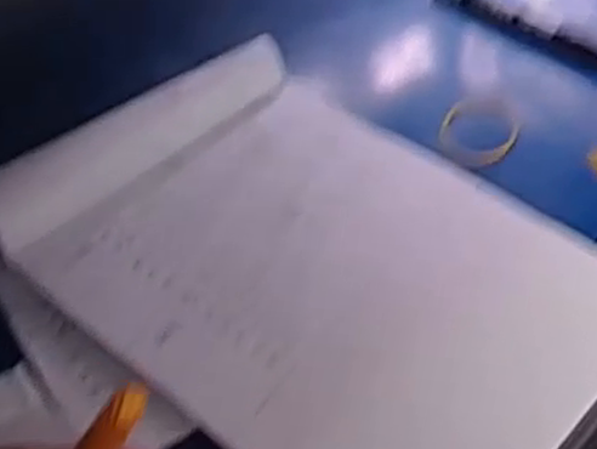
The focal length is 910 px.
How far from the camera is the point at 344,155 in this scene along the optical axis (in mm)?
553

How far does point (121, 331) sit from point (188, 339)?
3.5 centimetres

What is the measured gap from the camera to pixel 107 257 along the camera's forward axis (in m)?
0.51

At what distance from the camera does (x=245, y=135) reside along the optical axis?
577 mm

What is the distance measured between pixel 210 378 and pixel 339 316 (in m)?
0.07

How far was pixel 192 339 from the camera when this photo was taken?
472mm

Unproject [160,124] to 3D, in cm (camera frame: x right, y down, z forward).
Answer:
(-8.4, -6.1, 56.9)

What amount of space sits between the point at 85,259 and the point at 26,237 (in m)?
0.04

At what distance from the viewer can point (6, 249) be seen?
1.657 feet

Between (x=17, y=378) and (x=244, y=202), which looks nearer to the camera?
(x=17, y=378)

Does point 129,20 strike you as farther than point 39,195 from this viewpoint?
Yes

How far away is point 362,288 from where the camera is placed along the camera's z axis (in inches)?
18.83

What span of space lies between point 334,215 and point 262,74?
0.427ft

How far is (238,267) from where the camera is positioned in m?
0.50

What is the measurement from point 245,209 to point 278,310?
0.08m

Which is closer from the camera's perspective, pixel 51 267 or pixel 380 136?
pixel 51 267

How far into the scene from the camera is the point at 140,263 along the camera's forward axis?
502 mm

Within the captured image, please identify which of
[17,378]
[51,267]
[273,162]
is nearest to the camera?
[17,378]

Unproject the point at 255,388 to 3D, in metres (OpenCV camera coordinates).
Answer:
(-0.021, 0.080, 0.446)

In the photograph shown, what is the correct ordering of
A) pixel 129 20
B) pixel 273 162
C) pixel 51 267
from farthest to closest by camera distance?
pixel 129 20 → pixel 273 162 → pixel 51 267

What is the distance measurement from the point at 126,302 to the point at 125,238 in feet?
0.15

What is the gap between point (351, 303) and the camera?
18.59 inches

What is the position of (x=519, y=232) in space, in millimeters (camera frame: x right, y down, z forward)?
(123, 4, 501)
